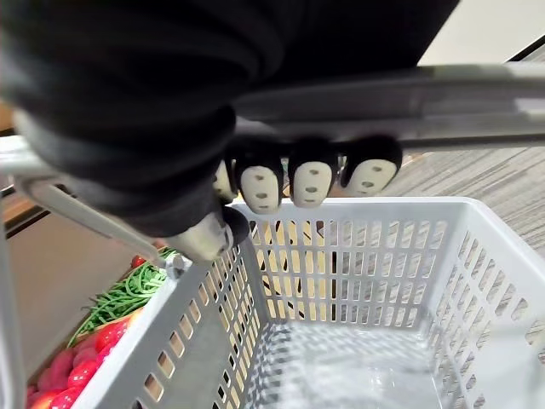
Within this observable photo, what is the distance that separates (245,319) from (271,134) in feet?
0.913

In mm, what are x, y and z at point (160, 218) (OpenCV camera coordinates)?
(-28, 1, 69)

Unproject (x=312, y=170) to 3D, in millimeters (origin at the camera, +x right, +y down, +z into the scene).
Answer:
(16, -14, 84)

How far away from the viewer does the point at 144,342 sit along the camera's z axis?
0.517 ft

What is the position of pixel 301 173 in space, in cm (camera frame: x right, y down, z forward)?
(1.2, -1.4, 8.6)

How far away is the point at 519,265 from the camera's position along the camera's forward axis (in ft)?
0.578

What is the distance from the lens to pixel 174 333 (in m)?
0.187

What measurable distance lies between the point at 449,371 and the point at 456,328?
0.049 m

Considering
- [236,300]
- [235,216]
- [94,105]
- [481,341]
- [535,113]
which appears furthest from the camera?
[236,300]

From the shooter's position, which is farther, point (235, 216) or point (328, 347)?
point (328, 347)

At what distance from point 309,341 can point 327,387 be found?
5.4 centimetres

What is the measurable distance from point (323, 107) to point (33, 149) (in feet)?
0.230

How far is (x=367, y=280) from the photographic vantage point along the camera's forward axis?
30.8 centimetres

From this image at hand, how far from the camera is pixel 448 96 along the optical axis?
0.227 feet

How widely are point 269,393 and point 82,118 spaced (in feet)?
1.166

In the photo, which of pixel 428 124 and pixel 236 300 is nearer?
pixel 428 124

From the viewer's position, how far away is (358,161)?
0.273ft

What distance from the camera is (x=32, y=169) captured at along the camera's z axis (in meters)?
0.088

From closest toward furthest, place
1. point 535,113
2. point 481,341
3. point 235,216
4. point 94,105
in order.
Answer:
1. point 94,105
2. point 535,113
3. point 235,216
4. point 481,341

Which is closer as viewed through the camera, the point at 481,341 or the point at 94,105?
the point at 94,105

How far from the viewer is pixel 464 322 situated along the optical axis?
0.773 feet

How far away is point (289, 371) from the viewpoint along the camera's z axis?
32.6 cm

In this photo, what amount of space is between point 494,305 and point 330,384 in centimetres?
20.1
